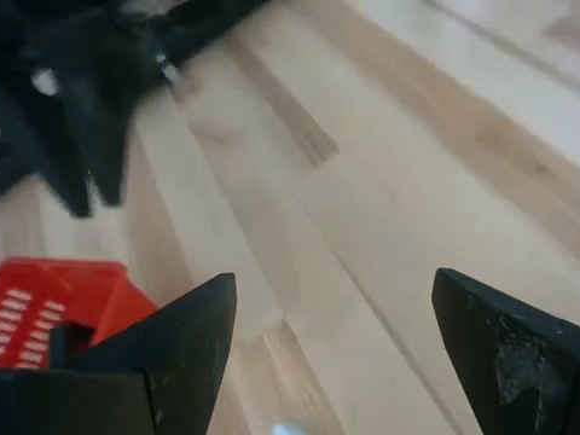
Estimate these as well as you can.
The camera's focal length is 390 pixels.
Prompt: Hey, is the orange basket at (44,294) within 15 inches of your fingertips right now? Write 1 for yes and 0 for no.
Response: 1

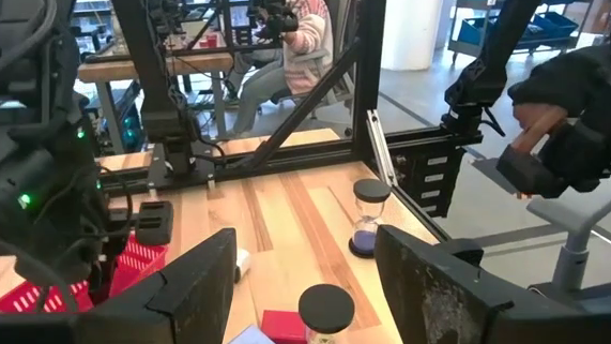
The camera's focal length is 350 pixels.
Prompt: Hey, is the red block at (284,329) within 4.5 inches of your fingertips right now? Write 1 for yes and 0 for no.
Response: 0

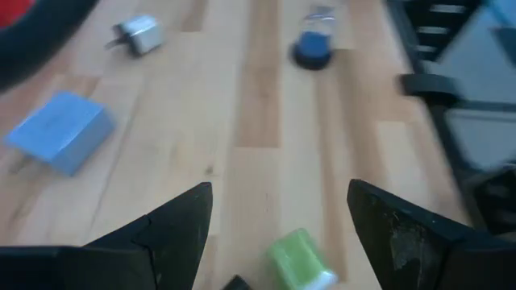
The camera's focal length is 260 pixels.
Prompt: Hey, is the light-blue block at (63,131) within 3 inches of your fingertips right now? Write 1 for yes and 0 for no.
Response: 0

